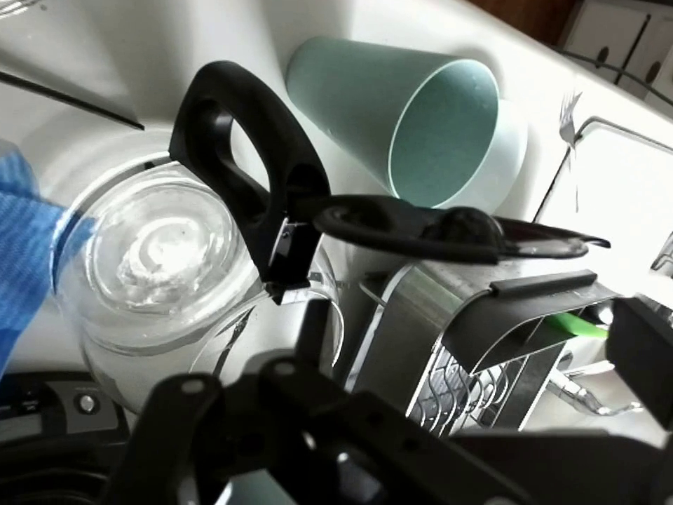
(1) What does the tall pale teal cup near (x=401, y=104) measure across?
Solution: 78 mm.
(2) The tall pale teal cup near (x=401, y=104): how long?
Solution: 129 mm.
